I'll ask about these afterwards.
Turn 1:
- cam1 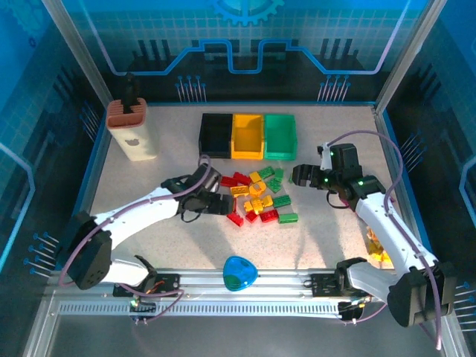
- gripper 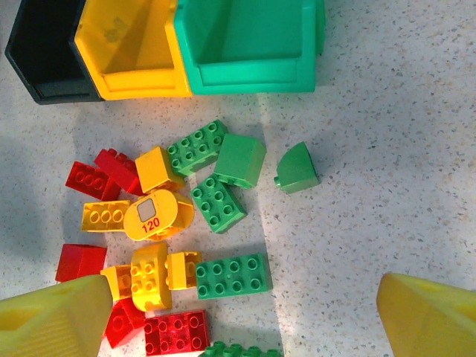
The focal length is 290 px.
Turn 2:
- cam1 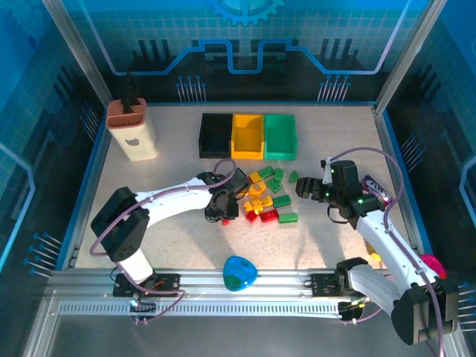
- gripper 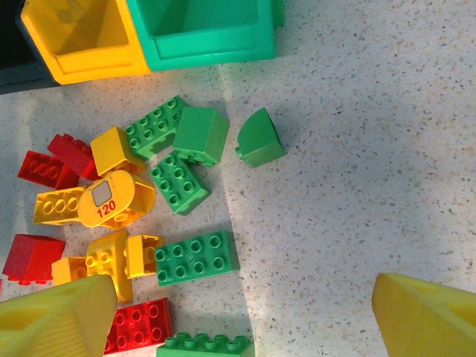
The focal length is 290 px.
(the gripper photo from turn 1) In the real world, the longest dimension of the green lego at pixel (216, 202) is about 50 mm.
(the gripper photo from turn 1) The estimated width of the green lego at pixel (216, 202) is 34 mm.
